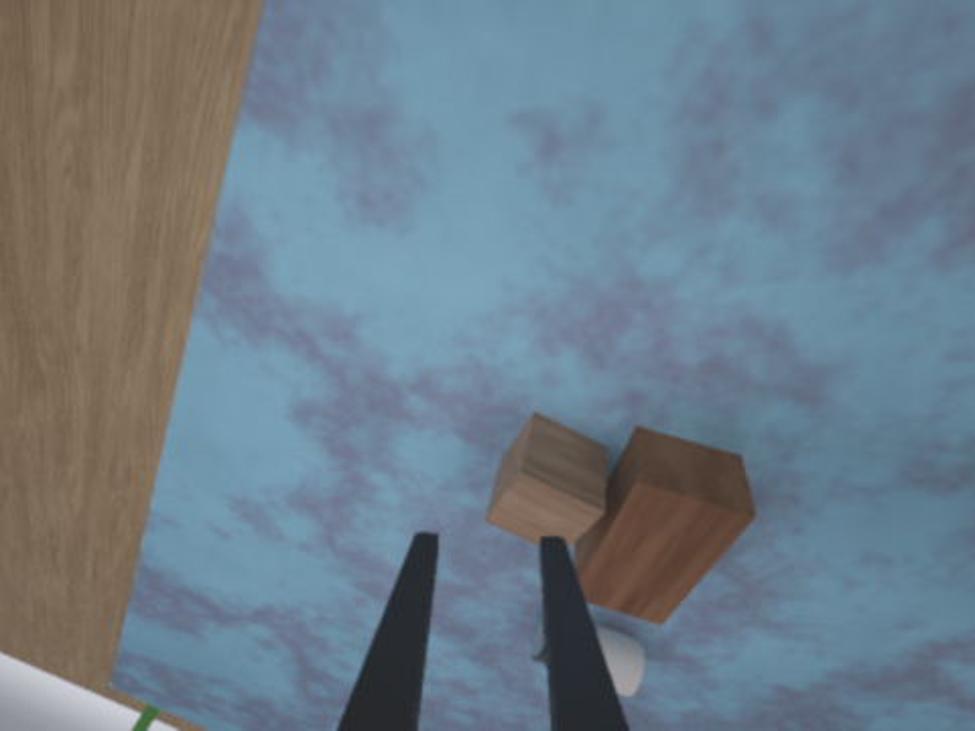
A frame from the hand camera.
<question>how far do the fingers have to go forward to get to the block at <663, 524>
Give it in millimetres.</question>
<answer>Around 38 mm forward.</answer>
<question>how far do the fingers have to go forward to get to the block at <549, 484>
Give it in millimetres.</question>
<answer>Around 41 mm forward.</answer>
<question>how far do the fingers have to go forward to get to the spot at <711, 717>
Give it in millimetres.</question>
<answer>Around 69 mm forward.</answer>
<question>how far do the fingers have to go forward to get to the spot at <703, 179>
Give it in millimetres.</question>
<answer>Around 56 mm forward.</answer>
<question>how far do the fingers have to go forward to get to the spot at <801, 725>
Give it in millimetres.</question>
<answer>Around 60 mm forward.</answer>
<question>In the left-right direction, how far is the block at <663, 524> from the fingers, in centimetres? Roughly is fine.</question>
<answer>My estimate is 6 cm to the right.</answer>
